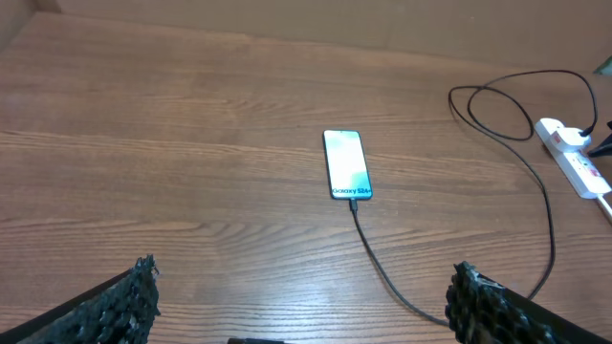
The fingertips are 36.5 centimetres off the table.
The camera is 46.1 centimetres above the table.
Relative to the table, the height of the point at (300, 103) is 0.0 centimetres.
